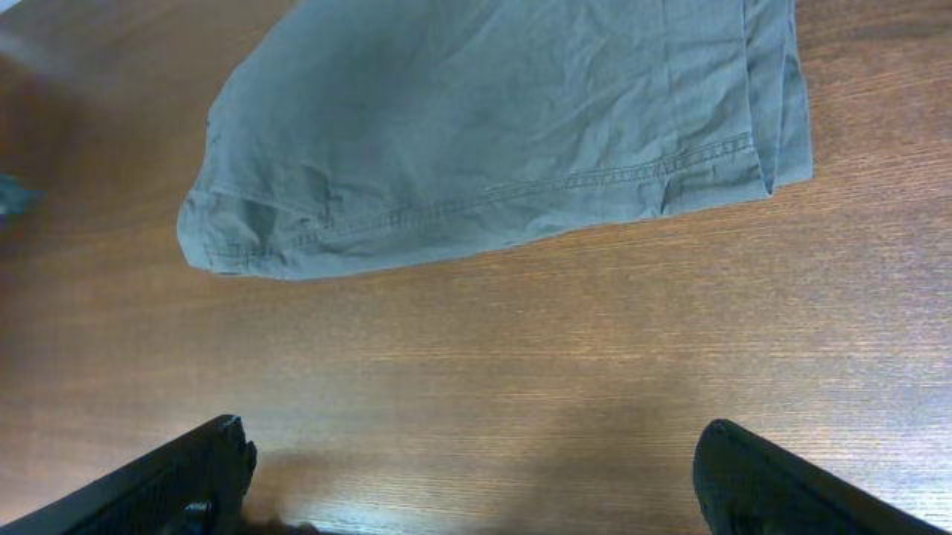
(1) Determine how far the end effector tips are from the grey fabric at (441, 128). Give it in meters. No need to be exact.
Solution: 0.35 m
